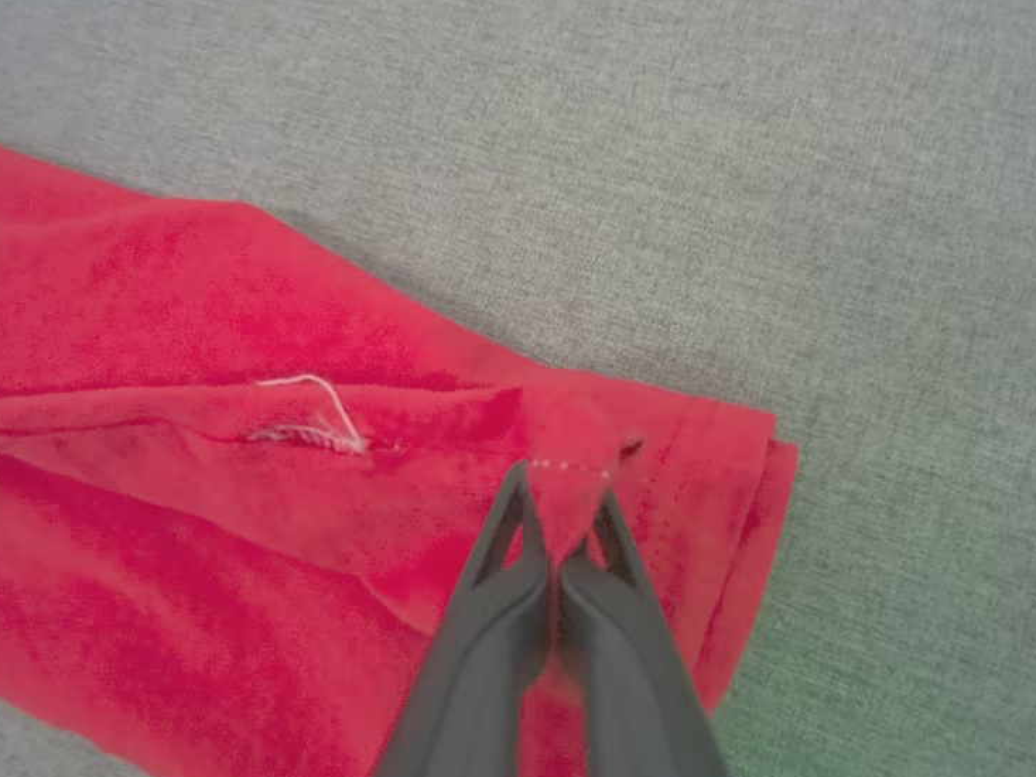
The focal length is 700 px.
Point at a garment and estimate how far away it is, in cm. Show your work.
Position in the image: (45, 411)
Edge pixels: (42, 718), (248, 206)
Apparent size = sqrt((248 - 42)^2 + (718 - 206)^2) = 552 px
True size: about 12.5 cm
Depth = focal length * true size / apparent size = 700 * 12.5 / 552 = 15.9 cm
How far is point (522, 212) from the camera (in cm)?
17.5
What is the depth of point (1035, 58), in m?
0.17
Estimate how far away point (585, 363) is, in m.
0.16
